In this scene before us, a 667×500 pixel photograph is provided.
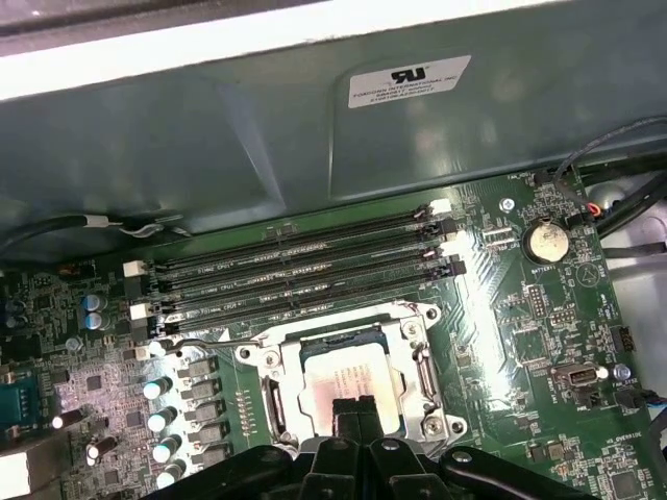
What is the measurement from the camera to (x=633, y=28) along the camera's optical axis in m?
0.103

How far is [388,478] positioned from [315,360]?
104 mm

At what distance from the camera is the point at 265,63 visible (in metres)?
0.085

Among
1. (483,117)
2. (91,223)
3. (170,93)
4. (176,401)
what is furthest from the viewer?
(176,401)

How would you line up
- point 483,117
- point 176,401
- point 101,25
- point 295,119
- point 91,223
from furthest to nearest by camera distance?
point 176,401
point 91,223
point 483,117
point 295,119
point 101,25

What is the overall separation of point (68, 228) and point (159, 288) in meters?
0.053

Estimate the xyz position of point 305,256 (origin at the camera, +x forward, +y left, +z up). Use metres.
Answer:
(0.207, 0.013, -0.001)

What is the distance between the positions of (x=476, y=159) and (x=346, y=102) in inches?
3.95

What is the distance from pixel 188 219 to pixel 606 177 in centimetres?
23.0

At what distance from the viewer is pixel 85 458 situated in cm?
19.5

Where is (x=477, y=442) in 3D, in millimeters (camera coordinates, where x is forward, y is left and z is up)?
(199, -71, -91)

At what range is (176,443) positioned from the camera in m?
0.195

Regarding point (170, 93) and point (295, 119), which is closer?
point (170, 93)

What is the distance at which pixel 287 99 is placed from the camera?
10.2cm

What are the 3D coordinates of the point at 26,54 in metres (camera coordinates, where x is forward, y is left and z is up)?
(0.063, 0.047, 0.031)

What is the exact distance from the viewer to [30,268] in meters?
0.208

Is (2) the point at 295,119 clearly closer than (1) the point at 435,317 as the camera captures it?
Yes

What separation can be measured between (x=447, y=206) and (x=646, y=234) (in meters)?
0.129

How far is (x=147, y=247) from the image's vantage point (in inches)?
8.19

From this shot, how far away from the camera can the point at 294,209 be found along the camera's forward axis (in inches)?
8.18

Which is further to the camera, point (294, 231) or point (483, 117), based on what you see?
point (294, 231)

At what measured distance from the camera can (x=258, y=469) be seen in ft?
0.318

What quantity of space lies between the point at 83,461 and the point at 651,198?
32.1 cm
